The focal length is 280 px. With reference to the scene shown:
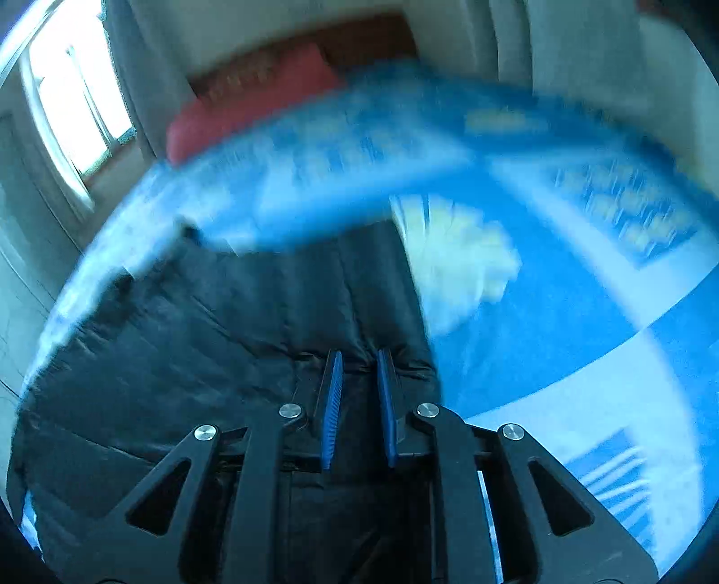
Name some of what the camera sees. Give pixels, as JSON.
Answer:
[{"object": "jacket", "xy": [201, 341]}]

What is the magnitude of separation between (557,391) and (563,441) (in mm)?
27

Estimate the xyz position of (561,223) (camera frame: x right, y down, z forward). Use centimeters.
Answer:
(16.1, -5.4, 17.6)

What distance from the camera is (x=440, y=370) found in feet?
0.448

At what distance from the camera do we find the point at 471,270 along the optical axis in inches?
6.79

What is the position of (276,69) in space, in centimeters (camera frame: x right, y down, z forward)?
(-35.4, -93.2, 85.5)

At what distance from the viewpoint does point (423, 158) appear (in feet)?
0.956

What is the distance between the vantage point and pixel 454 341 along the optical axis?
14.5 cm

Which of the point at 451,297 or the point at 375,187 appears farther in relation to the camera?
the point at 375,187

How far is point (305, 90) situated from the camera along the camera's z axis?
2.702 ft

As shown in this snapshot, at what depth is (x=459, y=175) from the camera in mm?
251

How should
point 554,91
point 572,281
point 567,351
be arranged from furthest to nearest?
point 554,91
point 572,281
point 567,351

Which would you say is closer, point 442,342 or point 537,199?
point 442,342

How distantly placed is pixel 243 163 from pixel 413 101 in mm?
394

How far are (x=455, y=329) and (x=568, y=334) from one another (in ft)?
0.227

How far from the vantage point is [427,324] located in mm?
156

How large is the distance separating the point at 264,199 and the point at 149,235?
0.302 meters

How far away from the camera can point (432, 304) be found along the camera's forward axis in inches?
6.47
